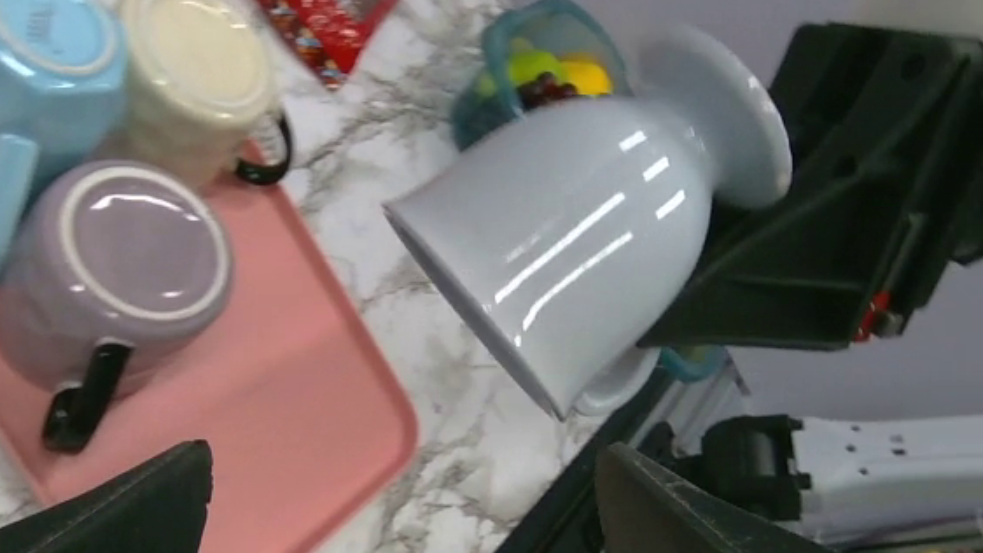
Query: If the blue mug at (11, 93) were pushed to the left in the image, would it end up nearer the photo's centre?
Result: no
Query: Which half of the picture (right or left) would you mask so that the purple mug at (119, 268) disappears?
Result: left
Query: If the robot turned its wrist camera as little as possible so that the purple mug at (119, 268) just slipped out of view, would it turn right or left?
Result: right
